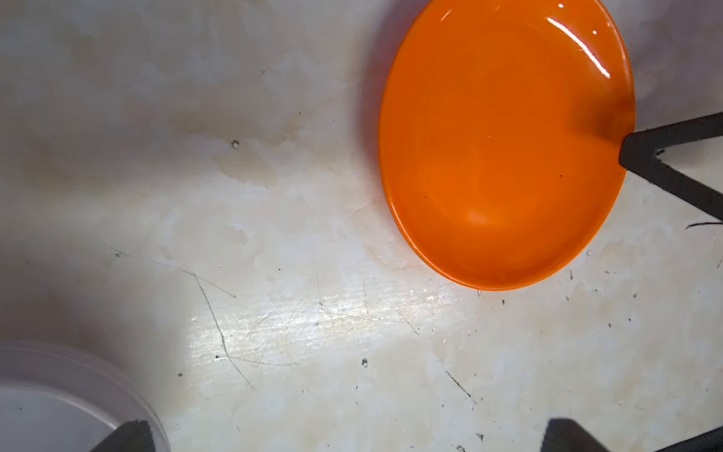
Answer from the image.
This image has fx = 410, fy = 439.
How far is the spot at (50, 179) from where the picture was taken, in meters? Depth: 0.158 meters.
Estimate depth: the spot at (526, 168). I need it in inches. The spot at (526, 168) sits about 9.3 inches away.
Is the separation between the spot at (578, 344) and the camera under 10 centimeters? no
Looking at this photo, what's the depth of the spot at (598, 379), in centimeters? Estimated at 29.1 centimeters.
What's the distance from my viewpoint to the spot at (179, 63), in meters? 0.166 meters.
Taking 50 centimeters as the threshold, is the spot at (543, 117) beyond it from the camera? no
